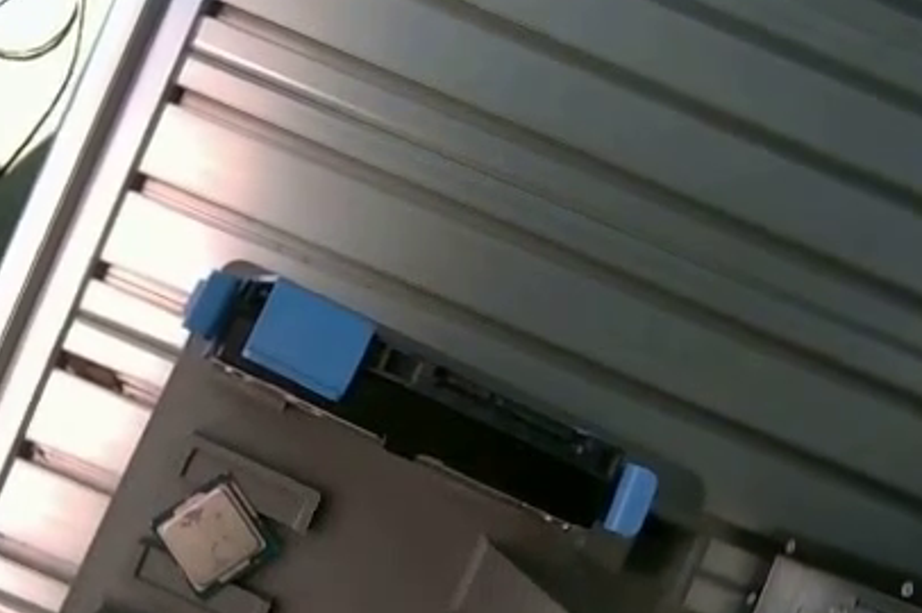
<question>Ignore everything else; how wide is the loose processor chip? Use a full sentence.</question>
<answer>The true width of the loose processor chip is 3.6cm.</answer>
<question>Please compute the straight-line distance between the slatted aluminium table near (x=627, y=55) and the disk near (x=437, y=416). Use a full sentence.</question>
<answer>The slatted aluminium table and the disk sit about 23.6cm from each other.</answer>
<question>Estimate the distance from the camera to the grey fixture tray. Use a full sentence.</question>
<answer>The camera is separated from the grey fixture tray by 36.1cm.</answer>
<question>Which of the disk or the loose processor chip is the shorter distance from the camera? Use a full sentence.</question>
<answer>From the camera's viewpoint, the closer of the disk and the loose processor chip is the disk.</answer>
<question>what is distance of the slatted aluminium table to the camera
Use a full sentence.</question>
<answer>Looking through the camera, the slatted aluminium table is about 37.8cm away.</answer>
